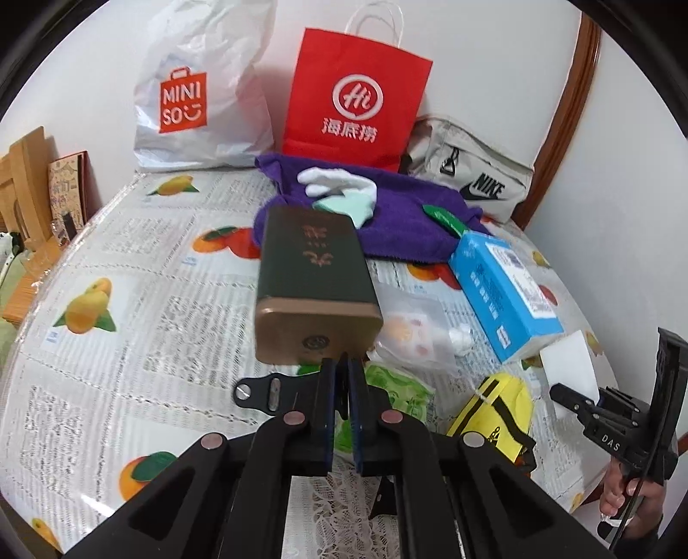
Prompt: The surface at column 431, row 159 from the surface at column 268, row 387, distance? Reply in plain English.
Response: They're about 0.507 metres apart.

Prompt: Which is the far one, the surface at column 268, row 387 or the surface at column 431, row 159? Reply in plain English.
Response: The surface at column 431, row 159 lies farther out.

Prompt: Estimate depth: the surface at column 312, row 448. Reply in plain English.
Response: That's 0.063 metres.

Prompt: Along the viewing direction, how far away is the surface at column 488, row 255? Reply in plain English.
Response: The depth is 0.268 metres.

